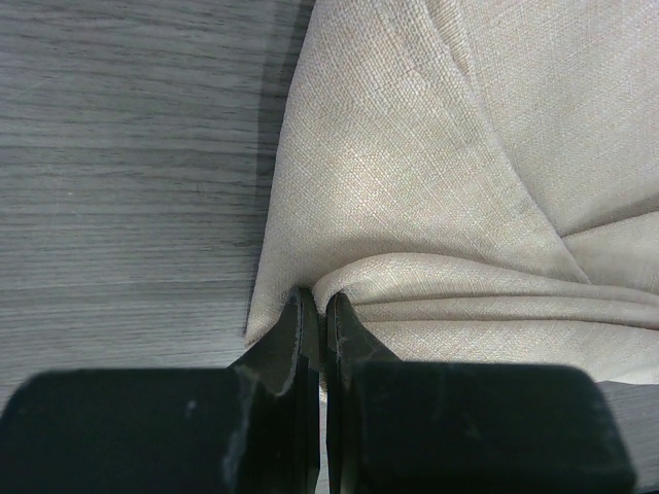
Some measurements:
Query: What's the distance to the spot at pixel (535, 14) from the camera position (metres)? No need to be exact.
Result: 0.13 m
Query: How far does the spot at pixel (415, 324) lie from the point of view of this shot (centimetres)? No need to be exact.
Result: 16 cm
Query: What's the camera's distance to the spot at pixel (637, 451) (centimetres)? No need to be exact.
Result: 32 cm
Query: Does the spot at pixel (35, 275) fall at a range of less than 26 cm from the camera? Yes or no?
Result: yes
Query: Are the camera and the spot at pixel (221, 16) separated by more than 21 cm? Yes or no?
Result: no
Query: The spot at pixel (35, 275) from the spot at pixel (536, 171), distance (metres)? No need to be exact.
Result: 0.18 m
